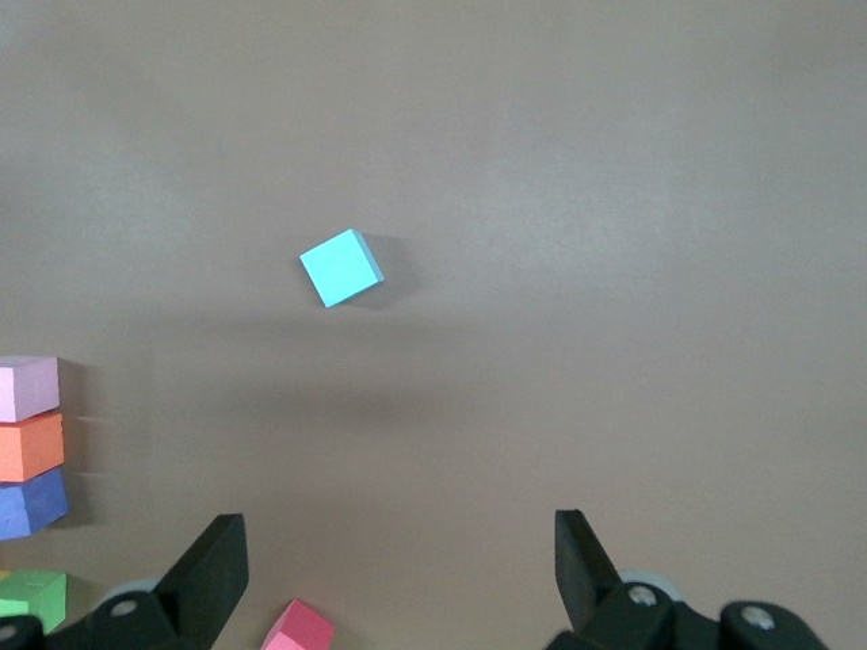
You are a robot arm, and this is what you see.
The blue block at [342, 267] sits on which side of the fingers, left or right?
left
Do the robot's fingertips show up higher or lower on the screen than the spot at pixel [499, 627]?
higher
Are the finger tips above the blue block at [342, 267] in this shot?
no
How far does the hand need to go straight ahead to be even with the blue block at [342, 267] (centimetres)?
around 36.8 centimetres
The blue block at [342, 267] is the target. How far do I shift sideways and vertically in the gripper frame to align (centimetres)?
left 7.9 centimetres; up 7.7 centimetres
